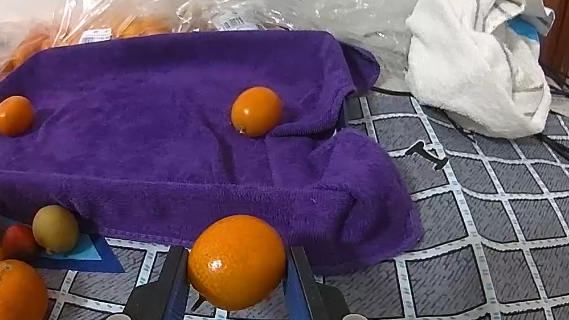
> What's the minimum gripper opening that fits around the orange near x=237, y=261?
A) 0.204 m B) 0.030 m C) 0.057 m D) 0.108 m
B
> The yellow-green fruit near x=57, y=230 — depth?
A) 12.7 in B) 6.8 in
B
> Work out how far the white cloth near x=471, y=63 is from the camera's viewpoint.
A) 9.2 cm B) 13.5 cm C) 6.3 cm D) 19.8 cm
D
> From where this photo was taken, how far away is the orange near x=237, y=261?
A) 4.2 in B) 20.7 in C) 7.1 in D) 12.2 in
A
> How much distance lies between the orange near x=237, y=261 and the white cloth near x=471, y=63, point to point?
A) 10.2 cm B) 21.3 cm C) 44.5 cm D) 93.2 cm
B
